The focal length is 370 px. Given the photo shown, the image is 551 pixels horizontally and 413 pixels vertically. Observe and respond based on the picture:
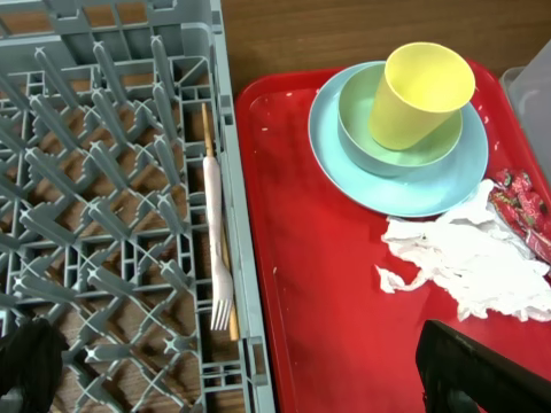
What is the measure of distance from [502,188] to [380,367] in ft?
0.72

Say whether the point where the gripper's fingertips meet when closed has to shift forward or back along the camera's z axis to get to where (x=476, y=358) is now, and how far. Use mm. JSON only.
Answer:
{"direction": "back", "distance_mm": 18}

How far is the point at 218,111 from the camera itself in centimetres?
33.5

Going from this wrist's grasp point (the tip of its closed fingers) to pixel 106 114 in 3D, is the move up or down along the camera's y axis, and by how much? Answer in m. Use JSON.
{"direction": "up", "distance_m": 0.118}

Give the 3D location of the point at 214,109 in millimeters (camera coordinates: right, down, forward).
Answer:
(-65, -102, 386)

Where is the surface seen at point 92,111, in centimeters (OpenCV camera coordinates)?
(-19.2, -9.9, 37.3)

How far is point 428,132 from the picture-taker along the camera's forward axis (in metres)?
0.36

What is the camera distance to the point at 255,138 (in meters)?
0.40

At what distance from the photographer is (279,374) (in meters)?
0.31

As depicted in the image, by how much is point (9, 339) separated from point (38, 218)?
235mm

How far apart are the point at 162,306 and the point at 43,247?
0.13 meters

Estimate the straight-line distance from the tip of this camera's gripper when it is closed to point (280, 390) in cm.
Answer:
24.7

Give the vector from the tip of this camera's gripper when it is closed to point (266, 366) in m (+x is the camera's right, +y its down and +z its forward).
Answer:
(0.005, 0.065, 0.136)

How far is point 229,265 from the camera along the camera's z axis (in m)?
0.33

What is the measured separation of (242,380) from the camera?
12.08 inches

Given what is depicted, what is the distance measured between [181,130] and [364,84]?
195 mm

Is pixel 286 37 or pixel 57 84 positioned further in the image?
pixel 286 37

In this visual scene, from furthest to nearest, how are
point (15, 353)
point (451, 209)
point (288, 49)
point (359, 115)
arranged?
point (288, 49)
point (359, 115)
point (451, 209)
point (15, 353)

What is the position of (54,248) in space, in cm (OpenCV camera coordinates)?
(-21.1, 4.0, 33.6)

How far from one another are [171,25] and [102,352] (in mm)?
324

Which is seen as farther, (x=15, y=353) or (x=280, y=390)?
(x=280, y=390)

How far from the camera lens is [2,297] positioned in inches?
11.55

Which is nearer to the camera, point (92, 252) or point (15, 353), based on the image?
point (15, 353)

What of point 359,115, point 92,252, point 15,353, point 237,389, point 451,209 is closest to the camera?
point 15,353

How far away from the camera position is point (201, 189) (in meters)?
0.37

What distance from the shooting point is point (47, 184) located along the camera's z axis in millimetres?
359

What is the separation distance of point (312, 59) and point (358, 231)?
0.714 feet
